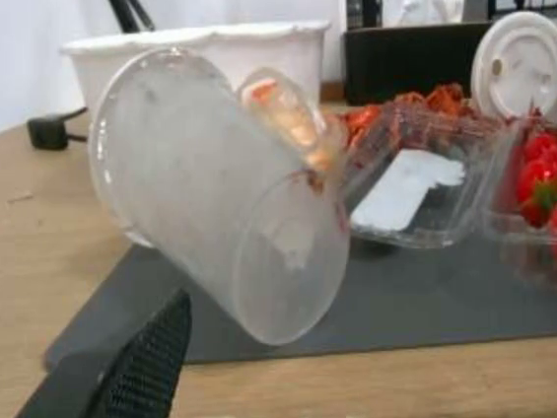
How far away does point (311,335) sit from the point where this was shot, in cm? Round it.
20 cm

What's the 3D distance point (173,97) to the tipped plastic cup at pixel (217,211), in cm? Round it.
7 cm

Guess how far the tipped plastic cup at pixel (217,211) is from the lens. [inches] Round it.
7 in

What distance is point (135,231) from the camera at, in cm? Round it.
27 cm

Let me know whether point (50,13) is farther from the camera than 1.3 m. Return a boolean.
false

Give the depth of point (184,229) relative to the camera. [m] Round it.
0.20 m

